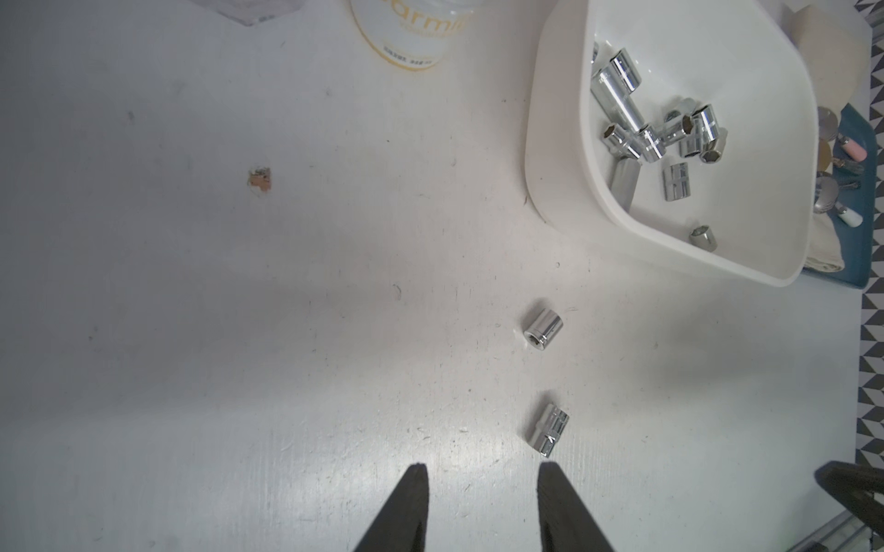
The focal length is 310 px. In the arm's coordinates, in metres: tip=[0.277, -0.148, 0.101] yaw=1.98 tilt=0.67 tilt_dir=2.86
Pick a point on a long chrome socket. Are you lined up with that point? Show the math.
Long chrome socket: pixel (609, 89)
Spot straight below the gripper: (391, 392)
Gap right in the picture ≈ 0.157 m
Gap up in the picture ≈ 0.196 m
Picture right, in the arm's axes = (cos(yaw), sin(yaw)) = (cos(1.98), sin(1.98)) = (-0.398, 0.917)
Picture up, in the arm's axes = (-sin(yaw), cos(yaw)) = (-0.917, -0.398)
Move = gap right × picture right + gap up × picture up = 0.157 × (-0.398, 0.917) + 0.196 × (-0.917, -0.398) = (-0.242, 0.066) m
New position = tip + move = (0.277, -0.148) + (-0.242, 0.066) = (0.035, -0.082) m
Distance to move = √((-0.242)² + 0.066²) = 0.251 m
Lined up (within 0.02 m)? 0.251 ≥ 0.02, so no
